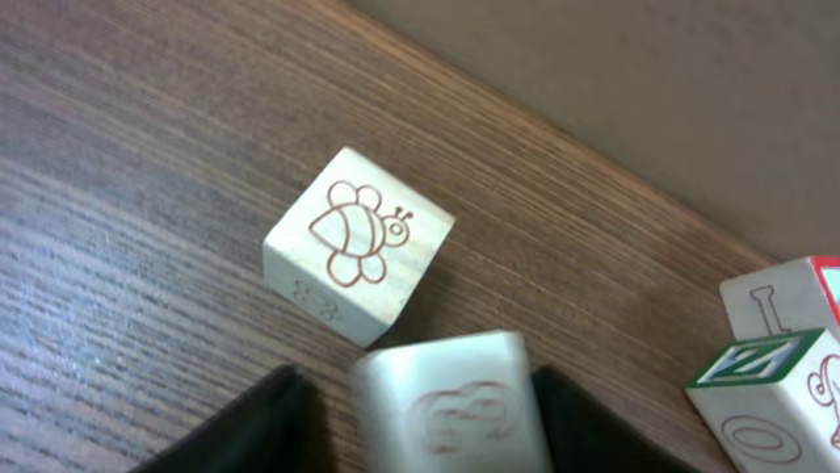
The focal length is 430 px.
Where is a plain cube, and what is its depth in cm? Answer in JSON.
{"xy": [351, 245], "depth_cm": 9.0}
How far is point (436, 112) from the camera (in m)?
0.15
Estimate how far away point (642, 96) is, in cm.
14.8
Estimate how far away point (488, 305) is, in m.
0.13
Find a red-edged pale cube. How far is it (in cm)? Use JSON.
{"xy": [780, 300], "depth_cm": 13.3}
